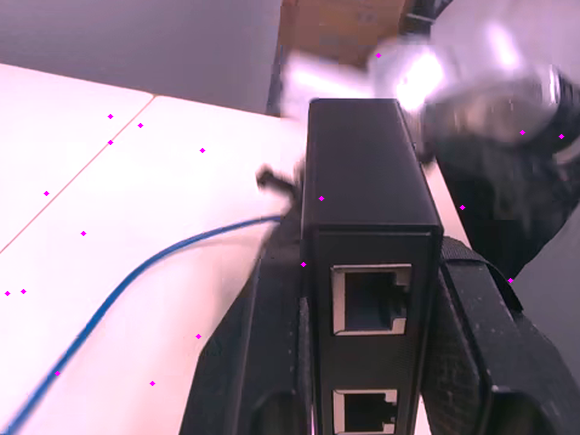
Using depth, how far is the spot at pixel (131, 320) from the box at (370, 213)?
roughly 283 mm
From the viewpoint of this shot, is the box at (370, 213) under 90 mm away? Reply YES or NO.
YES
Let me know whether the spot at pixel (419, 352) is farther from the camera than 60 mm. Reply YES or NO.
YES
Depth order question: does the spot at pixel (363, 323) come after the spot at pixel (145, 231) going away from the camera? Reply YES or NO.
NO
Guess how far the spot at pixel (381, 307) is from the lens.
roughly 73 mm
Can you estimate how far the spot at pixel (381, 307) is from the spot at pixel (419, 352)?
roughly 11 mm
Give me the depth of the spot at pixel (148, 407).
roughly 270 mm
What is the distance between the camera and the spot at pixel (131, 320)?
roughly 320 mm
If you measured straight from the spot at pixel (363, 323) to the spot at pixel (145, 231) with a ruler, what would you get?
roughly 348 mm
